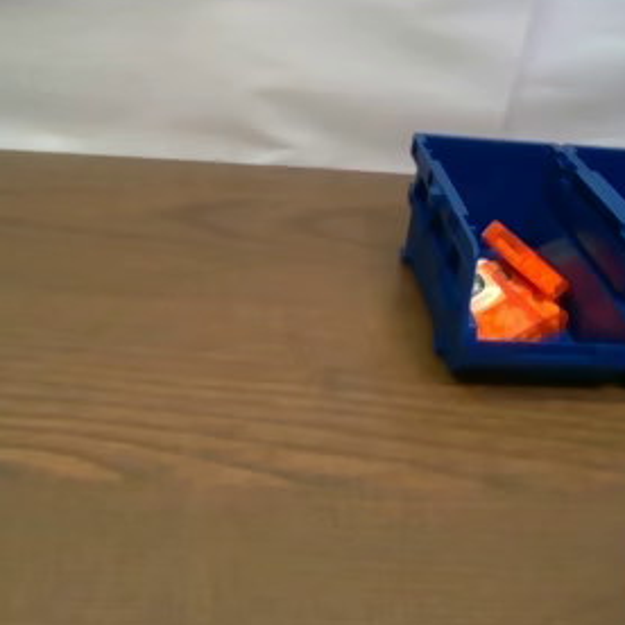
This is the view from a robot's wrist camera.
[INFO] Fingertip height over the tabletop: 16.5 centimetres
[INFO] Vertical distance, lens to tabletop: 24.7 centimetres
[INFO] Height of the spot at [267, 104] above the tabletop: 5.6 centimetres
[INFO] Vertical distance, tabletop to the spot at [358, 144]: 2.8 centimetres
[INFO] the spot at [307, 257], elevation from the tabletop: 0.0 centimetres
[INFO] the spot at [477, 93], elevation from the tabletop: 7.9 centimetres
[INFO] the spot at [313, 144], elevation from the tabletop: 2.5 centimetres
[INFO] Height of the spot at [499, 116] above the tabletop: 6.2 centimetres
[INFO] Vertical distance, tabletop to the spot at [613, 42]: 12.6 centimetres
